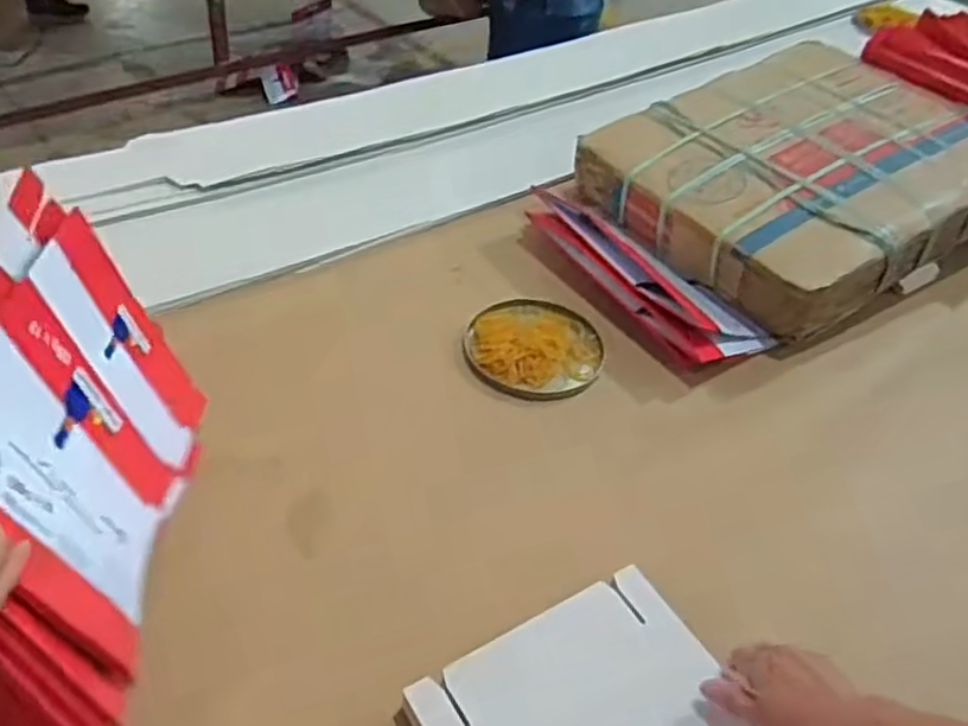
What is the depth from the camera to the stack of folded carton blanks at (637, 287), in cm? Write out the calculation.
Edge pixels: (534, 187), (755, 354)
Real size across the view ≈ 36.6 cm
Size in pixels = √((755 - 534)² + (354 - 187)²) = 277 px
Focal length ≈ 810 px
Distance = focal length × real size / size in pixels = 810 × 36.6 / 277 = 107.0 cm
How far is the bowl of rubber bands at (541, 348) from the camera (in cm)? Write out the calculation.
Edge pixels: (461, 347), (604, 347)
Real size across the view ≈ 17.3 cm
Size in pixels = 604 - 461 = 143 px
Distance = focal length × real size / size in pixels = 810 × 17.3 / 143 = 98.0 cm
